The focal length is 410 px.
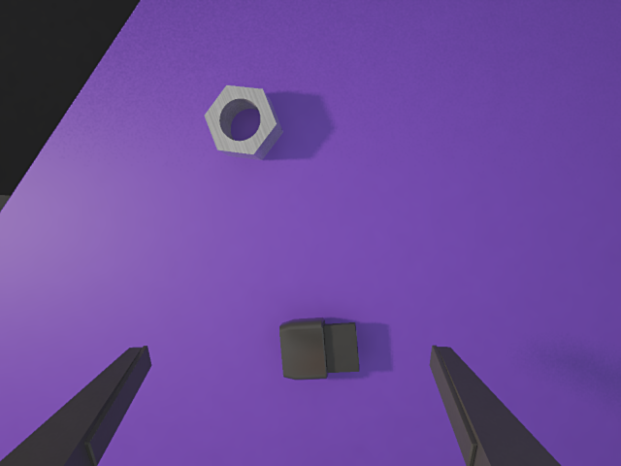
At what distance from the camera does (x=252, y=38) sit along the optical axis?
0.215 m

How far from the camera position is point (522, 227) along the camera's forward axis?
198 millimetres

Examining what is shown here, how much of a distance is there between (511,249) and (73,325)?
0.240 meters

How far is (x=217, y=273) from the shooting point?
0.219 m

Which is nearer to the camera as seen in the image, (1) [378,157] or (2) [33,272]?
(1) [378,157]

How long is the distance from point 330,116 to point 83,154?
0.460 ft

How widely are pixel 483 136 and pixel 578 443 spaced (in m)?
0.155

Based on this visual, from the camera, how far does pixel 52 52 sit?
0.564m

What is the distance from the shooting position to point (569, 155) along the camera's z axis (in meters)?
0.195

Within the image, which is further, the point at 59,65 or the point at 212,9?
the point at 59,65

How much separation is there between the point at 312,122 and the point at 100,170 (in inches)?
4.81

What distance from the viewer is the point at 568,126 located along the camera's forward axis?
0.195 m

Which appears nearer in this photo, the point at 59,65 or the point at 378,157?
the point at 378,157

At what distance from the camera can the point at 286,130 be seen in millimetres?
213

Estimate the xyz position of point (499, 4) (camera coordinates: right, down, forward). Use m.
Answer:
(0.093, -0.112, 0.199)

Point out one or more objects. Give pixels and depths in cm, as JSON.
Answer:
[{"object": "nut", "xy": [227, 114], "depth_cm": 20.8}, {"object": "plug", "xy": [317, 349], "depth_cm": 19.8}]

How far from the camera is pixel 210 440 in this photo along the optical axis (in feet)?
0.721

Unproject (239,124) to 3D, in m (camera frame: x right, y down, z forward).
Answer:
(-0.038, -0.058, 0.216)
